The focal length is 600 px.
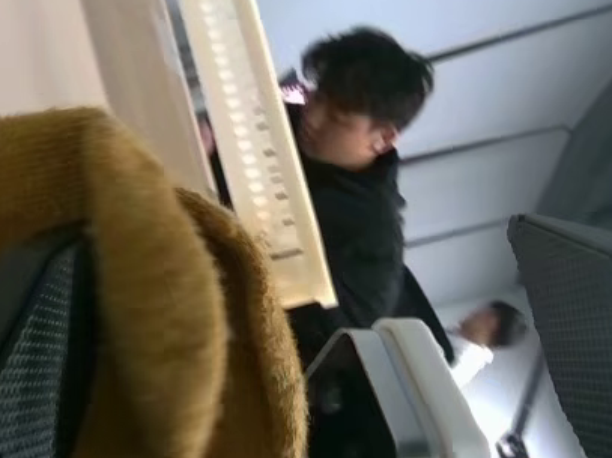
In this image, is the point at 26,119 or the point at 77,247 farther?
the point at 26,119

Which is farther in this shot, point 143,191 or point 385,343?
point 385,343

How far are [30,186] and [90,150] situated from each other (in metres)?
0.02

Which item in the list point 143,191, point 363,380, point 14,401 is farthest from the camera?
point 363,380

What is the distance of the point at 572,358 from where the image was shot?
0.278 feet

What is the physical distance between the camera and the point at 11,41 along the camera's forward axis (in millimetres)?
238

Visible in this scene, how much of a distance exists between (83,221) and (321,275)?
30.7 cm

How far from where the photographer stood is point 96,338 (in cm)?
8.5

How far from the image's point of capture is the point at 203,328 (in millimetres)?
81

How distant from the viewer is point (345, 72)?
3.163 ft

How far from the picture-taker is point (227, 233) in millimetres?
101

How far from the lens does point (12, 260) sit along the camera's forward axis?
7.5cm

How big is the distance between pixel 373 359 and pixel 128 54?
364 millimetres

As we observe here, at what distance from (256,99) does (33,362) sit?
319mm

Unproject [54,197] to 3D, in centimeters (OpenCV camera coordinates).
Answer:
(-4.3, -0.5, 9.9)

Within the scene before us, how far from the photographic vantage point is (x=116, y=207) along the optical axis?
0.276ft

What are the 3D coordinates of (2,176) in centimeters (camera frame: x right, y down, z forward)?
(-5.4, -0.9, 10.0)

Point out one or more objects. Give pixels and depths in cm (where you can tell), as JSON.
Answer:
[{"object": "sock", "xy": [157, 323], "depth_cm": 8.2}, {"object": "person", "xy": [357, 173]}]
